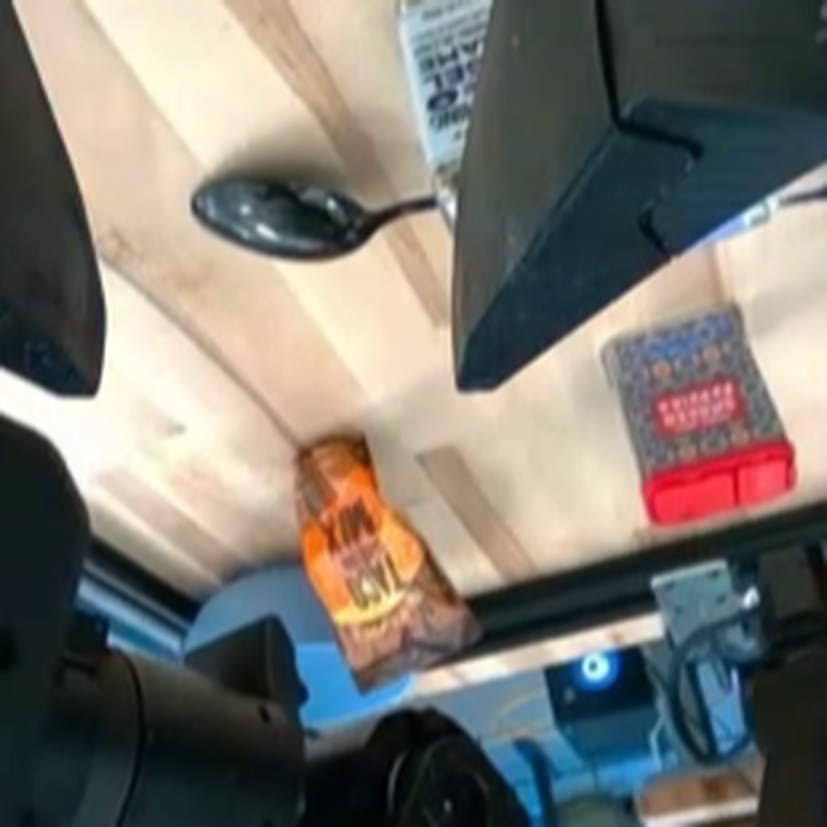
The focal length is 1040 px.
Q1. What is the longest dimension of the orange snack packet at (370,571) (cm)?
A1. 12.0 cm.

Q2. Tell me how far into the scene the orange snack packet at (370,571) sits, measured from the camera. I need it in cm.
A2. 51.3 cm.

